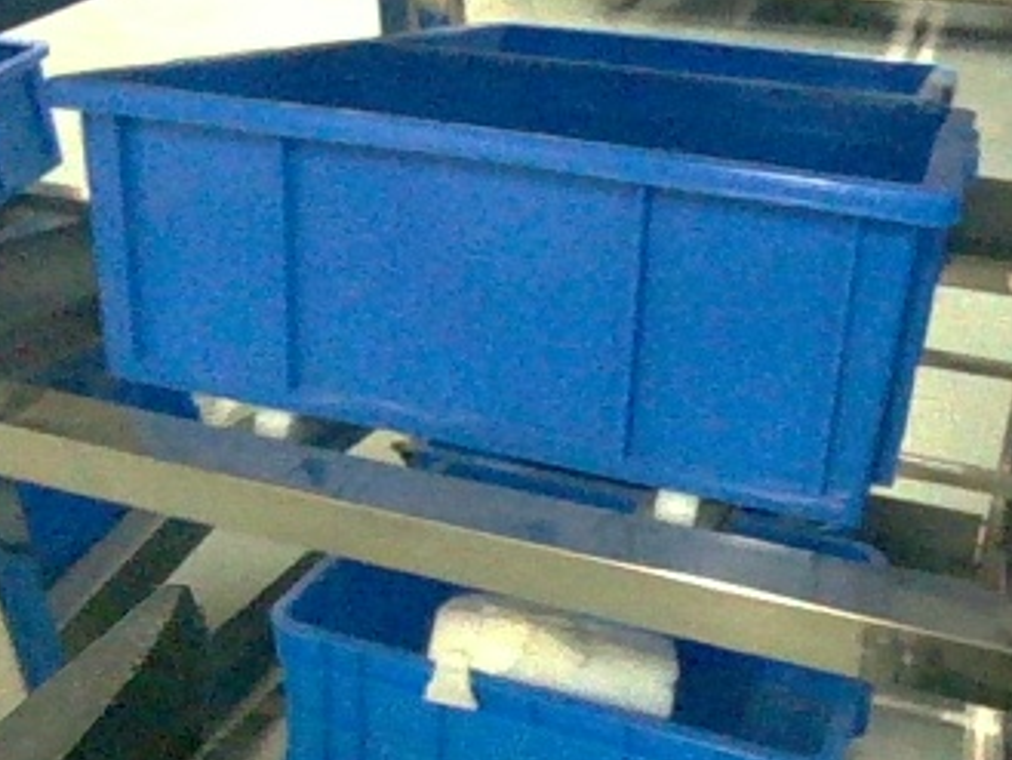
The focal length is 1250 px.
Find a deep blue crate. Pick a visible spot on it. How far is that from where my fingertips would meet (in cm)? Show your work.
Where the fingertips would meet: pixel (735, 634), depth ≈ 10.0 cm
Deep blue crate: pixel (524, 260), depth ≈ 60.6 cm
Ahead = object depth − fingertip depth = 60.6 − 10.0 = 50.6 cm
Right of the fingertips ≈ -5.9 cm
Down from the fingertips ≈ -6.8 cm
Straight-line distance = √(ahead² + right² + down²) = √(50.6² + (-5.9)² + (-6.8)²) = 51.4 cm
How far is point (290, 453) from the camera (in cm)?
65.5
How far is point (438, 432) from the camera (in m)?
0.66
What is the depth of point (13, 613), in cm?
78.6
